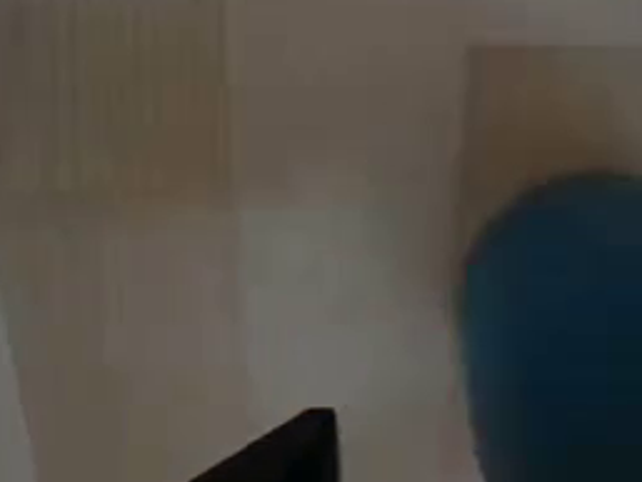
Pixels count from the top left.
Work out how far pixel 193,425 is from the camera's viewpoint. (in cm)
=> 16.6 centimeters
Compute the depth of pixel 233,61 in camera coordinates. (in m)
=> 0.143 meters
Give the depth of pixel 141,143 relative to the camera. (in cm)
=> 14.6 centimeters
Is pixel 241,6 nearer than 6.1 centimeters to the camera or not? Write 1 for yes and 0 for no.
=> 0
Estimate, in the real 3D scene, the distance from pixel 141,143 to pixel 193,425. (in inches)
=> 2.3 inches
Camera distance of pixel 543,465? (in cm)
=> 8.5 centimeters
